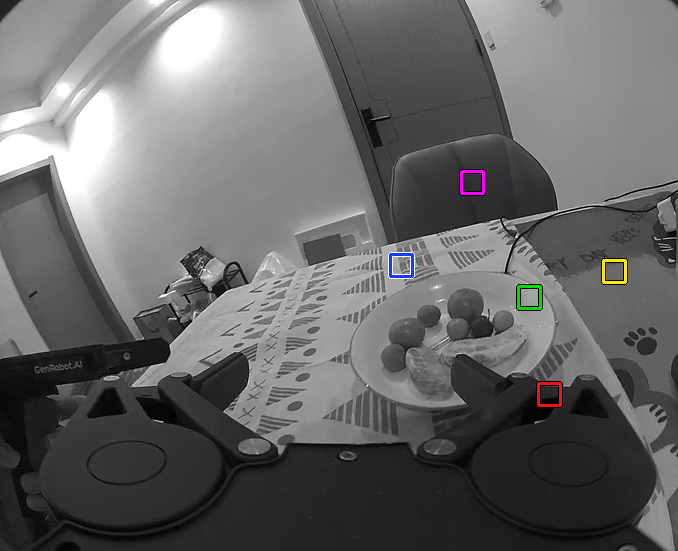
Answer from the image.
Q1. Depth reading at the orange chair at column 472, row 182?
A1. 82.7 cm

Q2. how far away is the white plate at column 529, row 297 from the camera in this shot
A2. 29.4 cm

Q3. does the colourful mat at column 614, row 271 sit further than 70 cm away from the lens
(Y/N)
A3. N

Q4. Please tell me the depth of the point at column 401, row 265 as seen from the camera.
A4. 53.5 cm

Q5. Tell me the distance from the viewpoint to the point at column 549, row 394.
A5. 7.5 cm

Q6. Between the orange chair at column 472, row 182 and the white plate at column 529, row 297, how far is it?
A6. 63.2 cm

